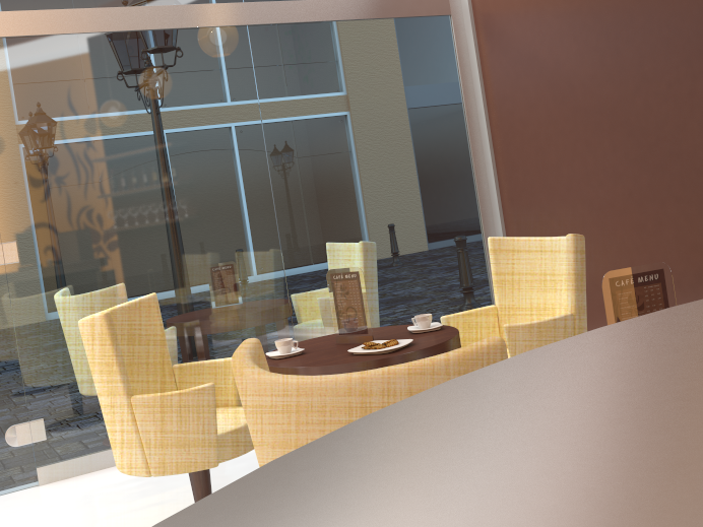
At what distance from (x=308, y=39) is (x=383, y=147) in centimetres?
88

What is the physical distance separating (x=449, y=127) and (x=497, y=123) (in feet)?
1.08

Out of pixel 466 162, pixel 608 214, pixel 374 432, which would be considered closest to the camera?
pixel 374 432

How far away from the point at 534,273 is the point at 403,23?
242 cm

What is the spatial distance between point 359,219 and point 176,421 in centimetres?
270

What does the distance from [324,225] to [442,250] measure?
910 mm

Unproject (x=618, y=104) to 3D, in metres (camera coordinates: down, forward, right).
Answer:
(-0.92, 5.19, 1.54)

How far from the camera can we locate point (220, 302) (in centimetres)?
552

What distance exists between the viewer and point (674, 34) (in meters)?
4.72

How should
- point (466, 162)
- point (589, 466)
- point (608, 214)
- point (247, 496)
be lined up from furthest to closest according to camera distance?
point (466, 162) → point (608, 214) → point (247, 496) → point (589, 466)

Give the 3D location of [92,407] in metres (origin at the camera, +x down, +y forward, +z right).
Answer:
(0.82, 5.17, -1.48)

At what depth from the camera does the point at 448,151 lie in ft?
20.6

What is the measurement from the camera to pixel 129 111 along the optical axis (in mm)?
5269

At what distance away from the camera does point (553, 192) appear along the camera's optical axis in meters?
5.85

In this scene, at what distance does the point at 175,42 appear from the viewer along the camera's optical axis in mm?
5393

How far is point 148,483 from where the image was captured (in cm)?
476

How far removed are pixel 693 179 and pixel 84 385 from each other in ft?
11.6

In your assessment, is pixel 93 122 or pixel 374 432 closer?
pixel 374 432

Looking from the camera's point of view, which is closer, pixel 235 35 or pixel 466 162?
pixel 235 35

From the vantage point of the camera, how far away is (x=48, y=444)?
5.07 meters

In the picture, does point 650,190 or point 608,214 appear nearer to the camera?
point 650,190

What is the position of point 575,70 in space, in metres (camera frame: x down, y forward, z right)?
(-1.18, 5.46, 1.37)

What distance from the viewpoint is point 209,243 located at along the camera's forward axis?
5.49 metres
